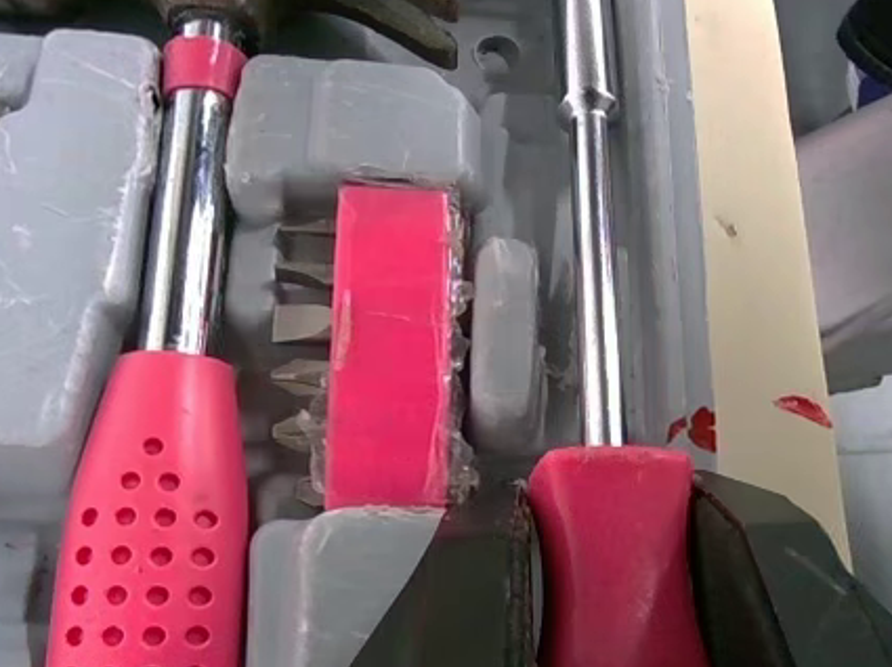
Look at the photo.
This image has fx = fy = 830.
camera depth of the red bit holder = 110 millimeters.
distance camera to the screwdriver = 117 millimeters.
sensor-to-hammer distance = 109 millimeters.
